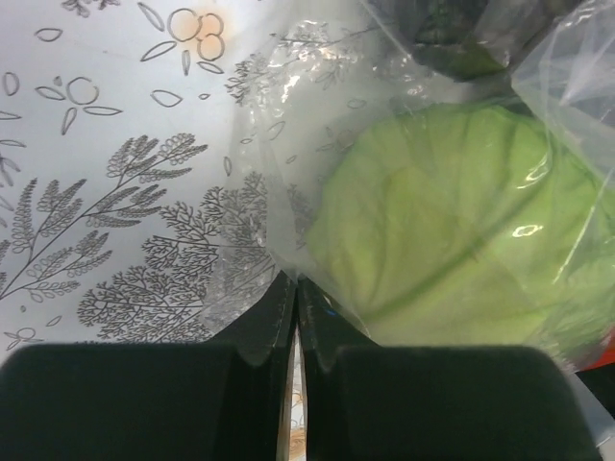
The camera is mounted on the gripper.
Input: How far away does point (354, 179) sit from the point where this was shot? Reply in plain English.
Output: Depth: 14.4 cm.
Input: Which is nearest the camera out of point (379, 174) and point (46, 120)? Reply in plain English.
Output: Point (46, 120) is in front.
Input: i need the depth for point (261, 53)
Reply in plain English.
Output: The camera is 12.6 cm from point (261, 53).
